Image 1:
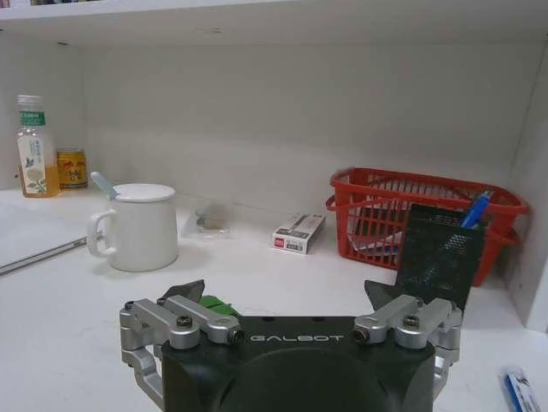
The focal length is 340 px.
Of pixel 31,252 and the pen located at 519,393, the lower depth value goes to the pen located at 519,393.
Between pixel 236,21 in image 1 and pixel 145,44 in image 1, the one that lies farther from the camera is pixel 145,44 in image 1.
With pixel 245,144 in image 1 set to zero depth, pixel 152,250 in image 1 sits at -29.4 cm.
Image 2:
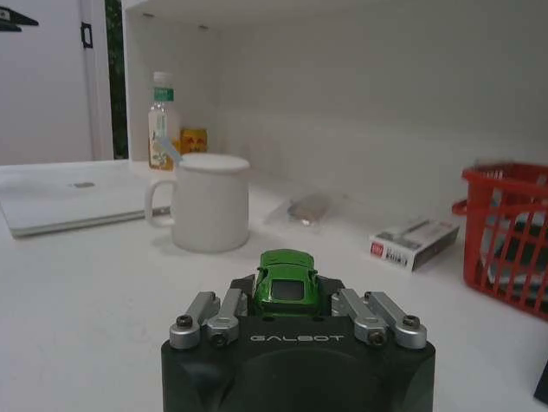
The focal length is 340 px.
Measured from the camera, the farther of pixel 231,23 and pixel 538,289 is pixel 231,23.
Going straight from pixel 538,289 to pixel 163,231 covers 39.5 cm.
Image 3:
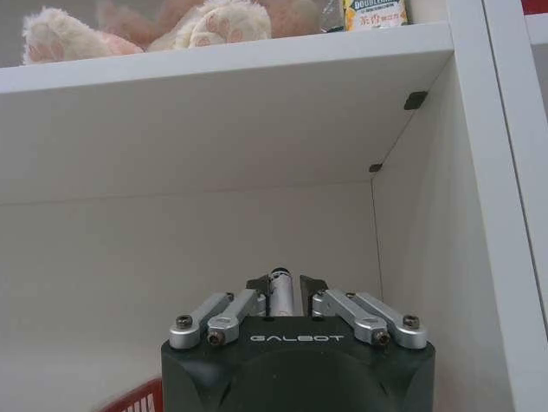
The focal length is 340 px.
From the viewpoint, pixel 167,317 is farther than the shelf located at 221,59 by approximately 20.6 cm.
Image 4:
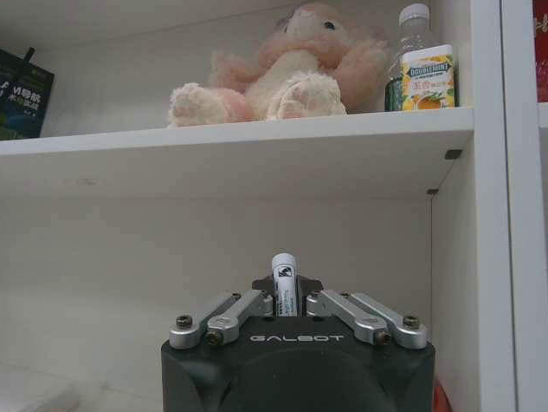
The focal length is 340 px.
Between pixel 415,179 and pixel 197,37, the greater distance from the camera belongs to pixel 197,37.
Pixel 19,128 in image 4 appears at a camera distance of 69.3 cm.
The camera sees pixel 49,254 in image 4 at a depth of 65.7 cm.
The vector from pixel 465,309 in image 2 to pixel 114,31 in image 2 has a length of 255.3 cm.
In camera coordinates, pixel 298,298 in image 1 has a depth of 39.7 cm.
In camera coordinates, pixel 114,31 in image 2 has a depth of 218.3 cm.
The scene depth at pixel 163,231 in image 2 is 42.5 cm.
